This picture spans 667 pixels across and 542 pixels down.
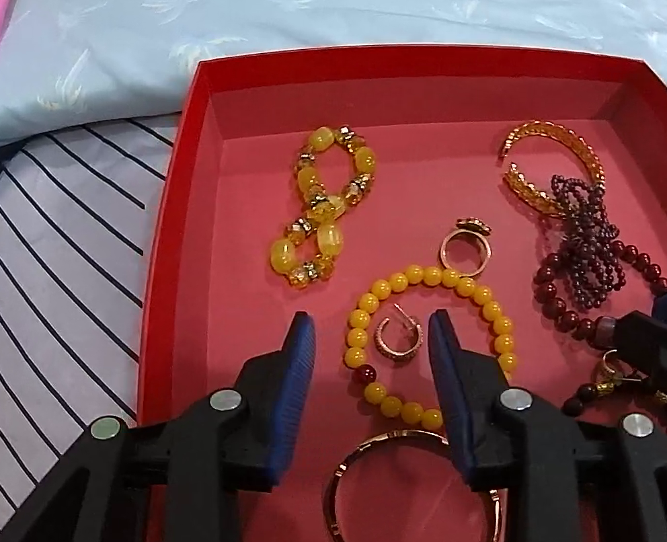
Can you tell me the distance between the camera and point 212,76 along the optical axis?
164mm

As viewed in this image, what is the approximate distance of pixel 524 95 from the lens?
18.5cm

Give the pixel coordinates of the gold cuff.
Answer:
[554,167]

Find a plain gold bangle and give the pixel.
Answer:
(413,503)

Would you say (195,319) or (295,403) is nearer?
(295,403)

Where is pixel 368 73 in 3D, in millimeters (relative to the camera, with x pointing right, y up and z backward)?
(15, 89, -171)

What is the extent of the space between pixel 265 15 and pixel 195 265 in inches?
5.95

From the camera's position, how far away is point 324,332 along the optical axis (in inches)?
6.06

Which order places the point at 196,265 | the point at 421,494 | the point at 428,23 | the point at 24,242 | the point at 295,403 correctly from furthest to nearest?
the point at 428,23, the point at 24,242, the point at 196,265, the point at 421,494, the point at 295,403

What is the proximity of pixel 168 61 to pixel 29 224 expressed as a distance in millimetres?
117

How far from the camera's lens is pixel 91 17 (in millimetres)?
210

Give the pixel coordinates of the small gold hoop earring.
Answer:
(399, 338)

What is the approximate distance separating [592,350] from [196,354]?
152mm

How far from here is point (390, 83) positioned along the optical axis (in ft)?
0.58

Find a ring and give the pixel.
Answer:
(466, 244)

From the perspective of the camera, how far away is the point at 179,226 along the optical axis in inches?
5.32

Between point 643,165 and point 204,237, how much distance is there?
0.24 metres

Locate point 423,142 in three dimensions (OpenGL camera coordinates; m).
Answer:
(0.045, 0.064, -0.197)

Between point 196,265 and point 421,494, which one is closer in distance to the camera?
point 421,494

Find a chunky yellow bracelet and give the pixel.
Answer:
(319,207)

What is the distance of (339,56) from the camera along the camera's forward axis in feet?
0.53

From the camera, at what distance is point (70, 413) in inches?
5.43

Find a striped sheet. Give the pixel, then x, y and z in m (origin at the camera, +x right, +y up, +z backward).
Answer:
(53, 261), at (-0.139, 0.000, -0.171)
